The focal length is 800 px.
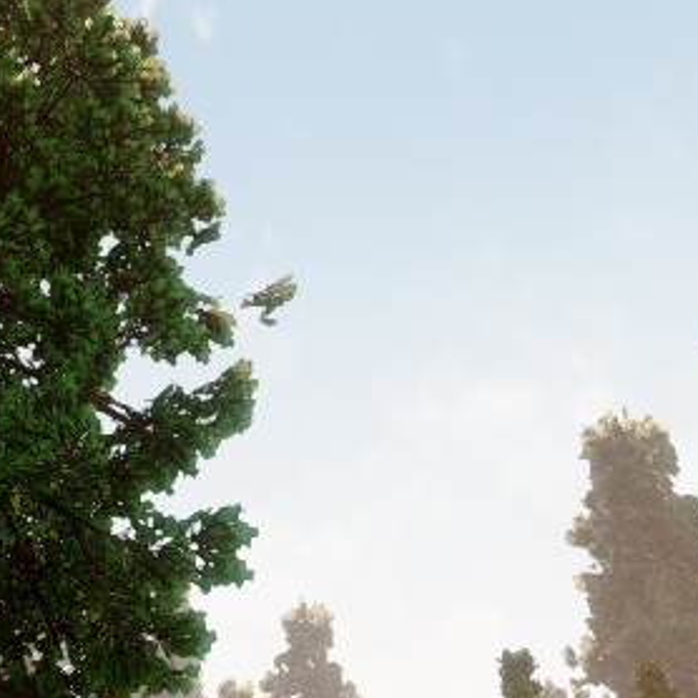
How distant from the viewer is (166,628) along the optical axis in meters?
14.4

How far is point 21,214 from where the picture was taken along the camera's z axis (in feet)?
50.1

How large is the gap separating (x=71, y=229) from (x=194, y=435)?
6.42 meters

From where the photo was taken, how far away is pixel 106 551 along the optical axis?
650 inches

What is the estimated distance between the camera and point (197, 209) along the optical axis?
1904 centimetres

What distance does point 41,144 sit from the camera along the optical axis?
16.0 m

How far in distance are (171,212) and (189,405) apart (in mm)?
5540

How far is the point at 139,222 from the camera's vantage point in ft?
61.8

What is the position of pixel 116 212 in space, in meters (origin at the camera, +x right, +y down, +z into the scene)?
(-5.37, -3.15, 17.35)

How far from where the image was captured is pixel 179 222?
1743 centimetres

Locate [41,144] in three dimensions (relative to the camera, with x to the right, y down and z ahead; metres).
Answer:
(-6.66, -4.43, 15.98)

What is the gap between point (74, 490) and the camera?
16398mm

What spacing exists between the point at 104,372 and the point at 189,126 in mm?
6509

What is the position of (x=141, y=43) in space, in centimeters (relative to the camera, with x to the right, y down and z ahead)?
(-700, -1021, 2524)

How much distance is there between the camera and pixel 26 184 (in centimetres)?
1606
